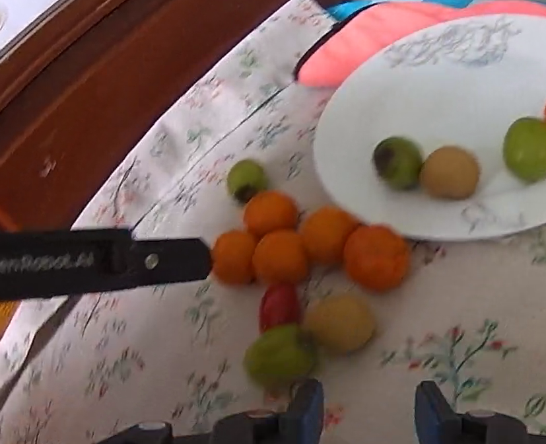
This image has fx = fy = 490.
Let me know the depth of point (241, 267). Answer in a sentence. The camera is separated from point (241, 267) by 10.7 inches.
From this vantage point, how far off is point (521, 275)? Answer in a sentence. As far as I can tell, point (521, 275) is 7.8 inches from the camera.
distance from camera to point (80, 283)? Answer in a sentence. Point (80, 283) lies at roughly 5.7 inches from the camera.
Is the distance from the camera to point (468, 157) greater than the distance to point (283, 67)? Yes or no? No.
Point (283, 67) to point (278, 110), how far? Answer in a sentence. Measured point to point, point (283, 67) and point (278, 110) are 2.7 inches apart.
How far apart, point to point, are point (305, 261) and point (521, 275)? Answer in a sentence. Going straight from point (305, 261) to point (521, 275) covers 4.3 inches.
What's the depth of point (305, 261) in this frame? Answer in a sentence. Measured from the camera, point (305, 261) is 10.1 inches away.
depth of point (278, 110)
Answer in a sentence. The distance between the lens and point (278, 110) is 16.4 inches.
